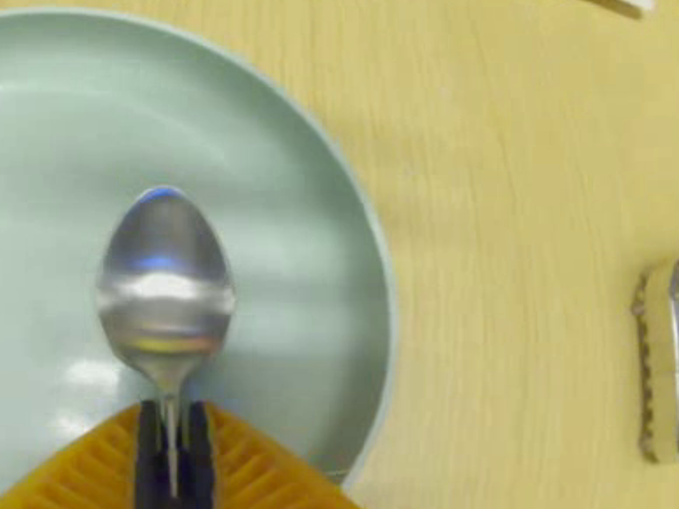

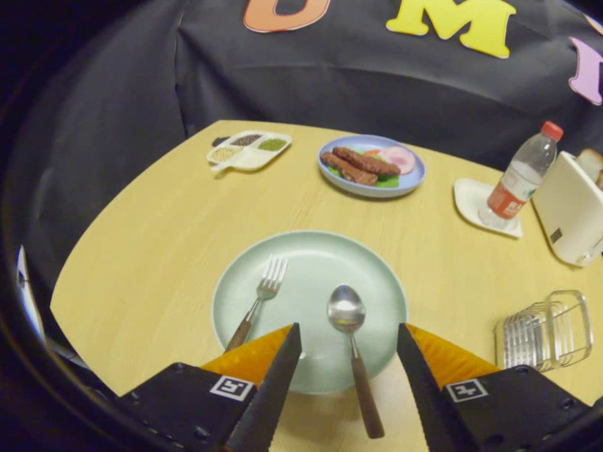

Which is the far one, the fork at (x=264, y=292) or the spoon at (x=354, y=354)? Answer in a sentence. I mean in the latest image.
That's the fork.
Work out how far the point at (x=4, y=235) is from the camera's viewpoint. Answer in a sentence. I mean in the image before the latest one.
I'd say 145mm.
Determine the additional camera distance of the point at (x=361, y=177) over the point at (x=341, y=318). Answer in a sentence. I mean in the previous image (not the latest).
It's 29mm deeper.
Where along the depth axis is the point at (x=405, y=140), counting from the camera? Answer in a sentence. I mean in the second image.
It's roughly 580mm from the lens.
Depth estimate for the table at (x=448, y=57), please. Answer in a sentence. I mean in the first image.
It's roughly 230mm from the lens.
